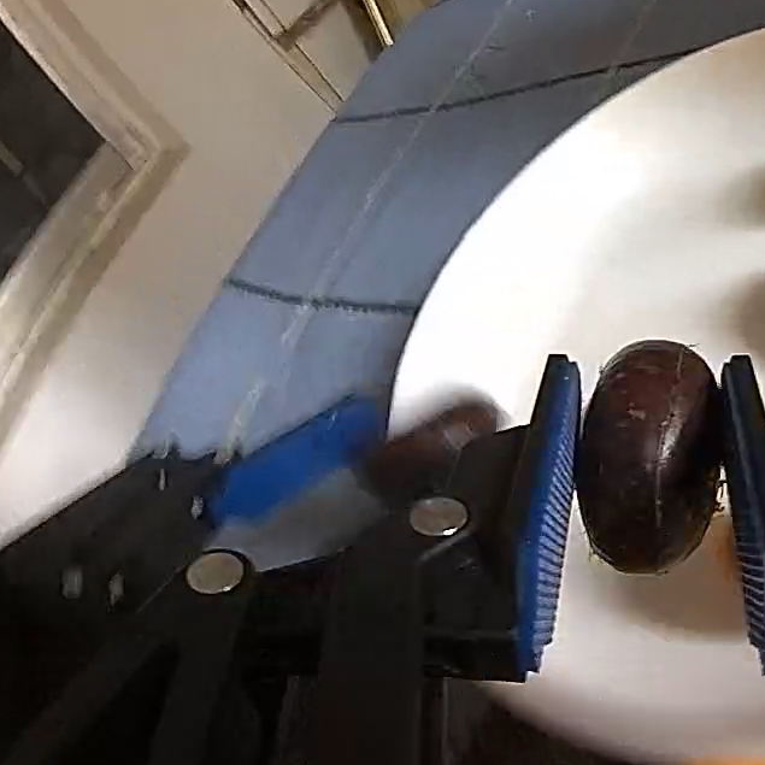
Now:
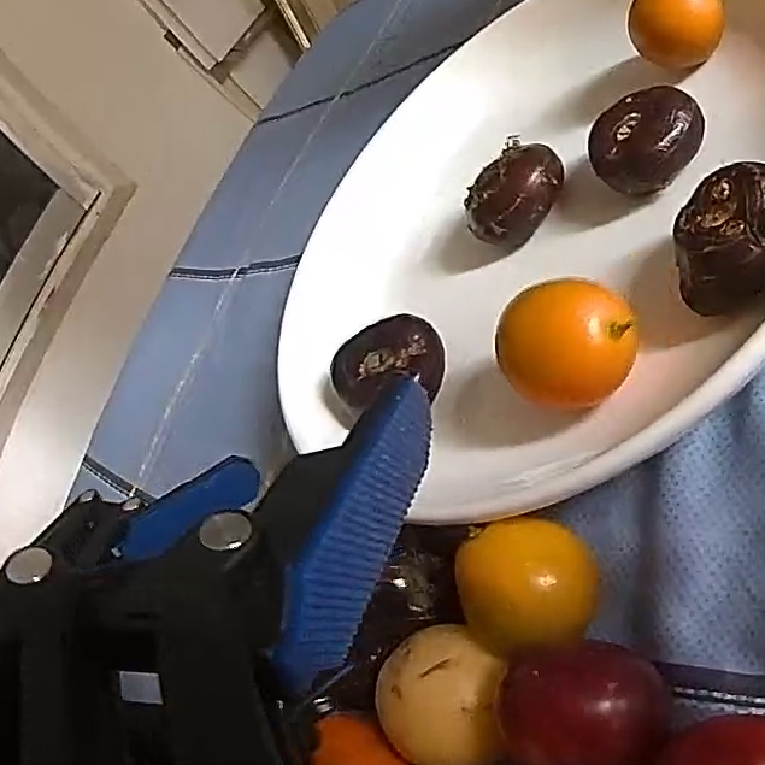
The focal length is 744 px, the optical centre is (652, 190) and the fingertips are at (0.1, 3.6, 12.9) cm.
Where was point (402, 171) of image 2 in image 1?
[541, 233]
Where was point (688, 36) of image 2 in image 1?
out of view
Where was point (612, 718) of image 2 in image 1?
out of view
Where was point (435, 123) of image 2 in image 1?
[581, 184]
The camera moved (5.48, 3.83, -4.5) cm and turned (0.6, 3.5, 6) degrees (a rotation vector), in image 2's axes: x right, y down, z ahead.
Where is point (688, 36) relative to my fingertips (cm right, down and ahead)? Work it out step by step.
Match in image 1: out of view, so can't triangulate
Depth by eye: about 27.1 cm
Right of the camera = (x - centre x) * depth / focal length = (688 - 652) * 27.1 / 744 = 1.3 cm
Down from the camera = (y - centre y) * depth / focal length = (36 - 190) * 27.1 / 744 = -5.6 cm
From the fingertips = (right, down, depth) - fingertips = (1.3, -5.6, 27.1) - (0.1, 3.6, 12.9) = (1.2, -9.2, 14.2) cm
Is that point where the fingertips would close? no
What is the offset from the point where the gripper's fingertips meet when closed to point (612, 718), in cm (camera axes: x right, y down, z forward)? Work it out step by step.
Match in image 1: out of view, so can't triangulate
Depth by eye: about 12.1 cm
Right of the camera: about -0.8 cm
Down from the camera: about 10.6 cm
From the fingertips = (right, down, depth) - fingertips = (-0.8, 10.6, 12.1) - (0.1, 3.6, 12.9) = (-0.9, 7.0, -0.8) cm
Is that point where the fingertips would close? no
